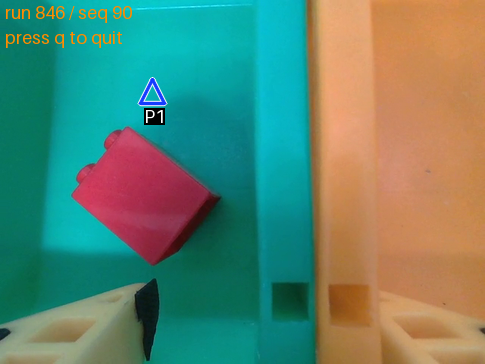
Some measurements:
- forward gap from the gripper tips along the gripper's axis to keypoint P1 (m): 0.072
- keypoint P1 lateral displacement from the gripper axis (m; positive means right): -0.041
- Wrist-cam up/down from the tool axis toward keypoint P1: up
